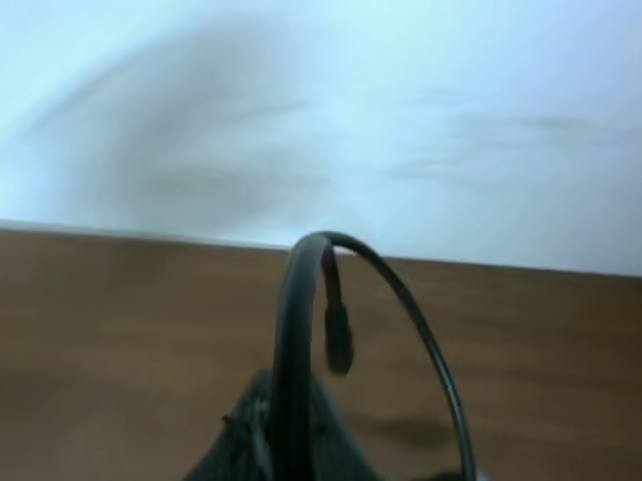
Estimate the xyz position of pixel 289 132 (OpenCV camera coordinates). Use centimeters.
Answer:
(-2.2, -7.3, 29.3)

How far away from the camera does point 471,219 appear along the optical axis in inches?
14.37

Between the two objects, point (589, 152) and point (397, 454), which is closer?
point (589, 152)

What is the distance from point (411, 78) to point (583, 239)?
22.8 centimetres

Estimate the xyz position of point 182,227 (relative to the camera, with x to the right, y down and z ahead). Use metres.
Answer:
(-0.141, -0.013, 0.433)

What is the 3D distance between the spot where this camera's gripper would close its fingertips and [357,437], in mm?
293

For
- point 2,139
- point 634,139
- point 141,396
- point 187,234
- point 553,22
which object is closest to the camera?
point 553,22

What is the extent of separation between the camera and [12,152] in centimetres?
34.2

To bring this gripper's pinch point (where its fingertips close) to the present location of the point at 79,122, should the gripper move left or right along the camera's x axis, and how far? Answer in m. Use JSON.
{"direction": "left", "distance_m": 0.168}

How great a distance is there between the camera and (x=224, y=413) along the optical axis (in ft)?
1.206

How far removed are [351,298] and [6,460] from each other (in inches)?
13.18

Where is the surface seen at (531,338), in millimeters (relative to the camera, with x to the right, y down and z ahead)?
(182, 85, 392)

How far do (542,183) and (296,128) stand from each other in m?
0.177

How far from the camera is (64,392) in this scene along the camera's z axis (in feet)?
1.241

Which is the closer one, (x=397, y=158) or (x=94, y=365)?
(x=397, y=158)

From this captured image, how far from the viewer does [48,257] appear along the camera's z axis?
447 mm

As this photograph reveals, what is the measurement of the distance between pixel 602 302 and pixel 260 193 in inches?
12.54

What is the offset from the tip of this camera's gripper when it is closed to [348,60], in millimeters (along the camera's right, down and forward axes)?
(23, -133, 146)

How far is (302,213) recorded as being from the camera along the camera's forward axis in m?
0.381

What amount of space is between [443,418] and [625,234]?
0.677 ft

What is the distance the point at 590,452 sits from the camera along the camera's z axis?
0.349m

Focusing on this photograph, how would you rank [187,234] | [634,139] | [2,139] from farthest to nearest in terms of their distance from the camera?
[187,234], [2,139], [634,139]

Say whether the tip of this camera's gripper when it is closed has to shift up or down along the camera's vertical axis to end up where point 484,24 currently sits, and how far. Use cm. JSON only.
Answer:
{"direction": "up", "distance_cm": 13.9}

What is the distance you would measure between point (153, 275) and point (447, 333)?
0.948 ft

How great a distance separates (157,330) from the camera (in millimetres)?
404

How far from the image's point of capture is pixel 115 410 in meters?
0.370

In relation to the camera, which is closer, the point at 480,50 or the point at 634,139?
the point at 480,50
